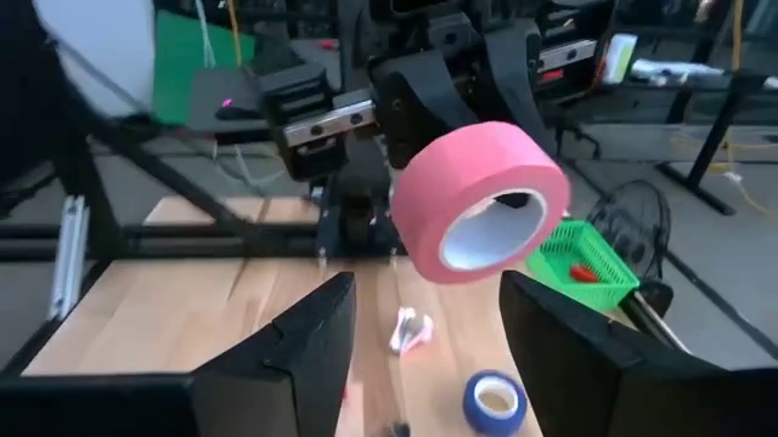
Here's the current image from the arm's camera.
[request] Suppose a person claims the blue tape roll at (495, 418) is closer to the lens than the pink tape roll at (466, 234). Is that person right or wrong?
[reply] wrong
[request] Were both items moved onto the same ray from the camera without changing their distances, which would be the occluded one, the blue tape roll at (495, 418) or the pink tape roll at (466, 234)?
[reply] the blue tape roll
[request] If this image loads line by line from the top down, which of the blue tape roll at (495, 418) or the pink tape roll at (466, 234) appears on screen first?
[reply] the pink tape roll
